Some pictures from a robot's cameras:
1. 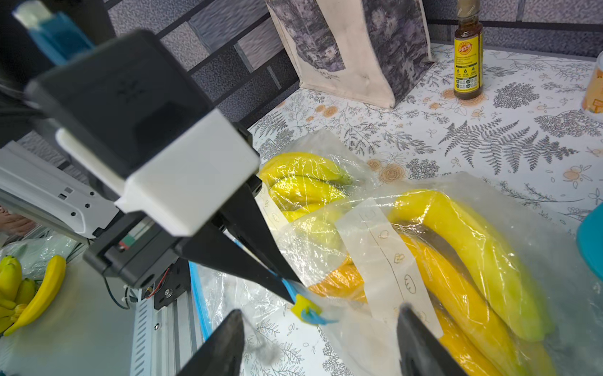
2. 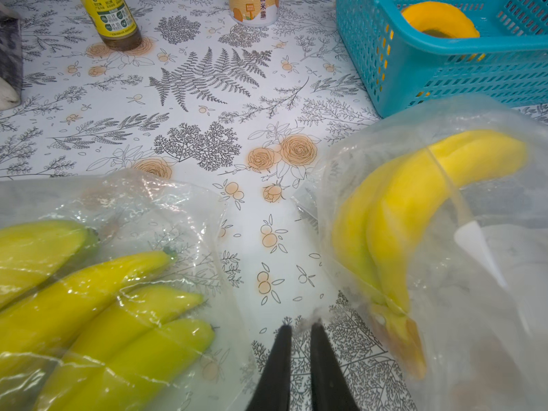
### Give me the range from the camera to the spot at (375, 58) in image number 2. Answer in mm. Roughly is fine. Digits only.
233

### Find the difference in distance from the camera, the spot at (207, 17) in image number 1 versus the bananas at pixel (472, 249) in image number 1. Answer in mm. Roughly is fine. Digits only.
422

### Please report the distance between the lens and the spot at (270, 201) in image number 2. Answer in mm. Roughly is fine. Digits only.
219

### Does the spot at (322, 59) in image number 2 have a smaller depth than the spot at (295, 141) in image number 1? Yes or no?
yes

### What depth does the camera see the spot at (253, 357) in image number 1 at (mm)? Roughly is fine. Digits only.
320

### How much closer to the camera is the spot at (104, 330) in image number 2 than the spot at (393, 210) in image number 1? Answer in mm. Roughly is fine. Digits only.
125

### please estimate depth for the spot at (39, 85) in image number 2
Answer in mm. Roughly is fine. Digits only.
281

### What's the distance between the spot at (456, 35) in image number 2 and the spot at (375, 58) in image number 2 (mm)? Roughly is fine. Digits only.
139

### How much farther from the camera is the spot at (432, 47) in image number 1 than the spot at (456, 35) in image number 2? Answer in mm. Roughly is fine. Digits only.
281

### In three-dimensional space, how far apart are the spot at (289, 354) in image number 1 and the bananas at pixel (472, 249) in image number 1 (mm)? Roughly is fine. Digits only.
237

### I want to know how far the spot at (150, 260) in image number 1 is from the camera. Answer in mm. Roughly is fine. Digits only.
123

